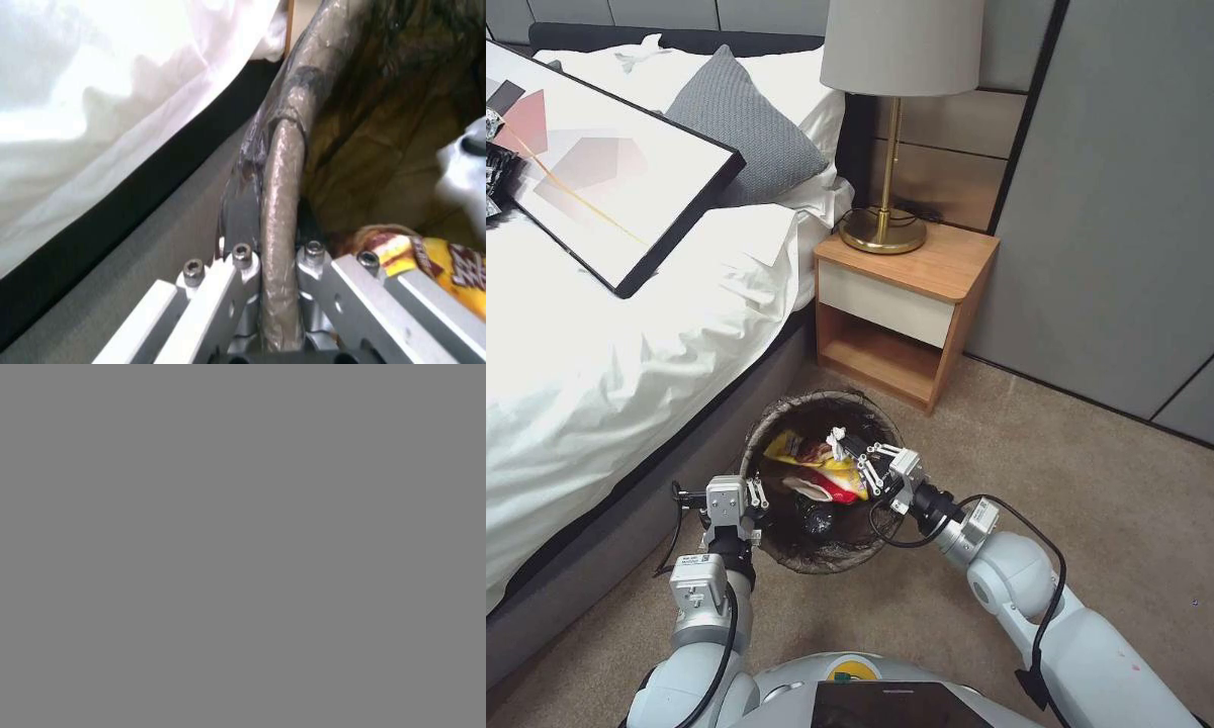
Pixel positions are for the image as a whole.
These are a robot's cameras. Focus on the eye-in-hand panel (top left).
Work out how far pixel (x=56, y=156) is from the camera's viewpoint. Round it. Say it as you would aloud.
Answer: Nine inches
What's the camera depth reading for pixel (x=226, y=56)? Round it. Say it as you would aloud.
Answer: Thirteen inches
Compute the depth of pixel (x=338, y=283) in camera coordinates. Round it. Say it as you would aloud.
Answer: Three inches
From where this photo was taken, how far away is pixel (x=141, y=62)? Round it. Say it as you would aloud.
Answer: Ten inches
How far back from the lens is pixel (x=120, y=96)? Round it. Say it as you would aloud.
Answer: Ten inches
